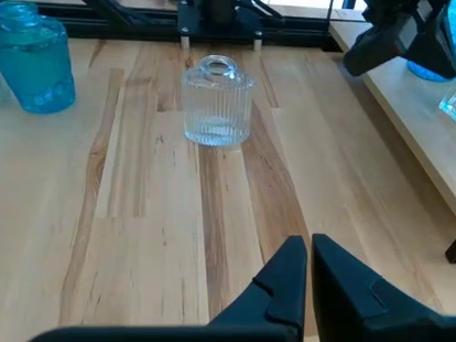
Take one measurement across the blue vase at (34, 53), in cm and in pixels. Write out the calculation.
True size ≈ 7.0 cm
Endpoints: (2, 73), (67, 34)
Size in the image = √((67 - 2)² + (73 - 34)²) = 76 px
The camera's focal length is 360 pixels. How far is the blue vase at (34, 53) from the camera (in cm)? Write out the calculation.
Depth = focal length · true size / size in the image = 360 · 7.0 / 76 = 33.2 cm
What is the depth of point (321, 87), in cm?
48.8
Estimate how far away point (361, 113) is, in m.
0.455
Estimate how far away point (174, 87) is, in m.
0.443
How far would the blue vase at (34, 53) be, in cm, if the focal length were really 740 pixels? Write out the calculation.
Depth = focal length · true size / size in the image = 740 · 7.0 / 76 = 68.2 cm
